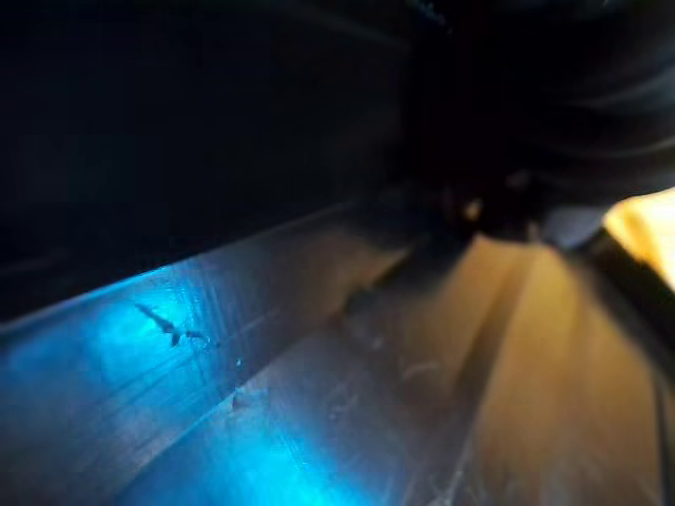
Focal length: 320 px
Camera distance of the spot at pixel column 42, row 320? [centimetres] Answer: The camera is 10.2 cm from the spot at pixel column 42, row 320.
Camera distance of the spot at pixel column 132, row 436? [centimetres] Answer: The camera is 9.5 cm from the spot at pixel column 132, row 436.
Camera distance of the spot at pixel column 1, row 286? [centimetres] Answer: The camera is 10.0 cm from the spot at pixel column 1, row 286.
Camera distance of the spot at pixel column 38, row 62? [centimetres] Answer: The camera is 10.4 cm from the spot at pixel column 38, row 62.
